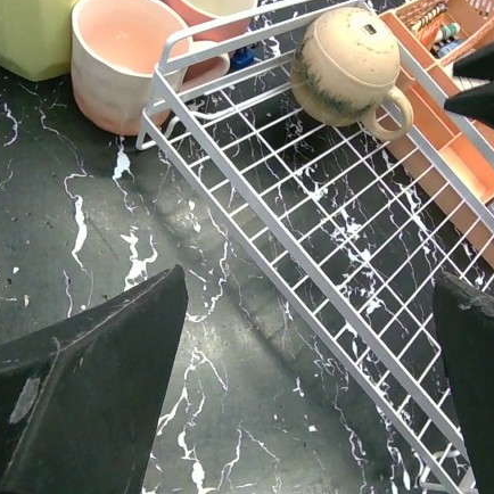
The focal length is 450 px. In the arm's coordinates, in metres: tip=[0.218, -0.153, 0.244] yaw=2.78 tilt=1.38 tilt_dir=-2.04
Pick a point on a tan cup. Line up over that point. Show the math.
Tan cup: at (122, 27)
Where the gripper would land: (167, 379)
Error right in the image ≈ -0.090 m
Error up in the image ≈ 0.256 m
Image right, in the arm's axes = (cos(yaw), sin(yaw)) = (cos(2.78), sin(2.78)) = (-0.935, 0.354)
Image up, in the arm's axes = (-sin(yaw), cos(yaw)) = (-0.354, -0.935)
Move = error right × image right + error up × image up = -0.090 × (-0.935, 0.354) + 0.256 × (-0.354, -0.935) = (-0.006, -0.271) m
Target = tip + move = (0.218, -0.153) + (-0.006, -0.271) = (0.212, -0.424) m
Length of the move = √((-0.006)² + (-0.271)²) = 0.271 m
Lined up before moving (within 0.02 m)? 0.271 ≥ 0.02, so no
